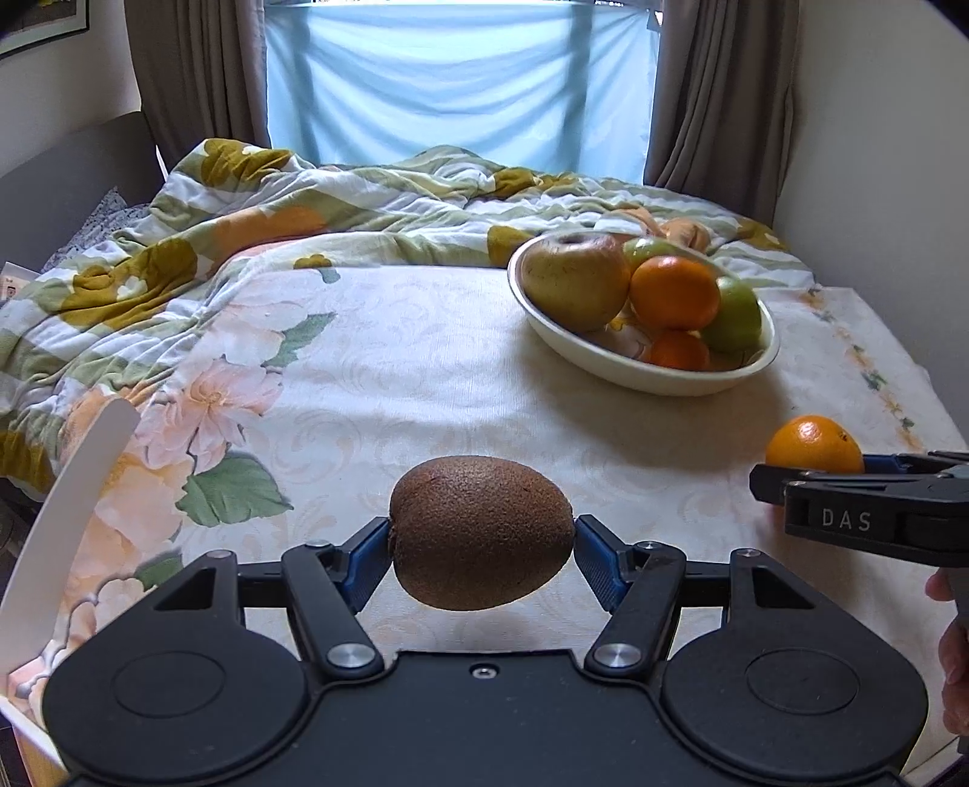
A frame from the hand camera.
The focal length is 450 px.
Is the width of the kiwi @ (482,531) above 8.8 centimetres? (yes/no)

No.

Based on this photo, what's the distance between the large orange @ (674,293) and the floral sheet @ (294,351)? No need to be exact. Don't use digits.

Twenty-four centimetres.

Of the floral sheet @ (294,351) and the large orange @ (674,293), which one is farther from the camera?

The floral sheet.

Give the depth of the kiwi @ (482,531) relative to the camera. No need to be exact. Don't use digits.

Twelve centimetres.

